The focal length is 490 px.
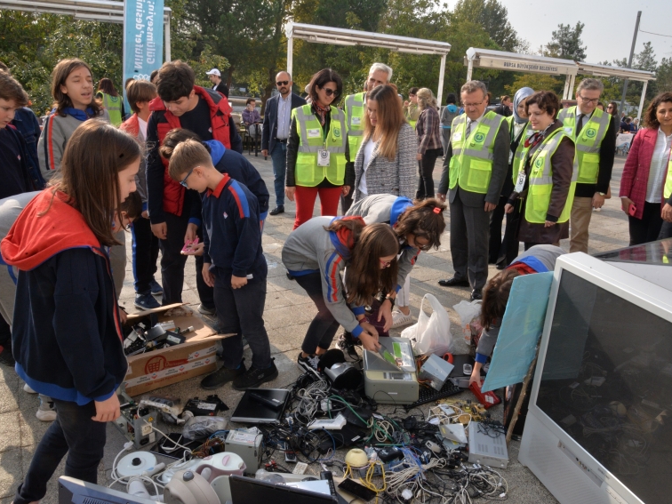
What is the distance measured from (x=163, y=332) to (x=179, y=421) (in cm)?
66

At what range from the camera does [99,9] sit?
8.56 m

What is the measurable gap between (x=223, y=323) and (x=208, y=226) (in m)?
0.67

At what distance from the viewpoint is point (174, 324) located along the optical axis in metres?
3.37

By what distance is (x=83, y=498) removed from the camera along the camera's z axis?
1.60m

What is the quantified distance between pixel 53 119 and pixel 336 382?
2638 mm

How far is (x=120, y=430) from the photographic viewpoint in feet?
8.98

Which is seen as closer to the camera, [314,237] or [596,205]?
[314,237]

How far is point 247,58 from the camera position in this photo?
25778 mm

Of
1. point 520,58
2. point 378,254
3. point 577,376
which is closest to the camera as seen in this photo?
point 577,376

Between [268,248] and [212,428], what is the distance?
3.27 m

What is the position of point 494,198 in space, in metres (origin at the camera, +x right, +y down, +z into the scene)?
(1.37, -0.46, 4.20)

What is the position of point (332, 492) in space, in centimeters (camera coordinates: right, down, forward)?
(-1, 101, 206)

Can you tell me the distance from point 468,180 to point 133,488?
11.3 ft

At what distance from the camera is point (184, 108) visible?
3338 millimetres

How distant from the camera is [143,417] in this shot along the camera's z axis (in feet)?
8.51

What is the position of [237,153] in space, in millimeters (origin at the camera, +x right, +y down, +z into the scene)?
(-682, -686, 3416)

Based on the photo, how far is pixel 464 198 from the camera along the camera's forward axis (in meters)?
4.40

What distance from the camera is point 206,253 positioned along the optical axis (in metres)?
3.36

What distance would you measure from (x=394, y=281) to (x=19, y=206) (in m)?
2.11

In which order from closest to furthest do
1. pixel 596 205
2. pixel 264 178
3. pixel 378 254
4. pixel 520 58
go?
1. pixel 378 254
2. pixel 596 205
3. pixel 264 178
4. pixel 520 58

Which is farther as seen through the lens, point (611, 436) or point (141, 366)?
point (141, 366)

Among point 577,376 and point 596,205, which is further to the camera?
point 596,205
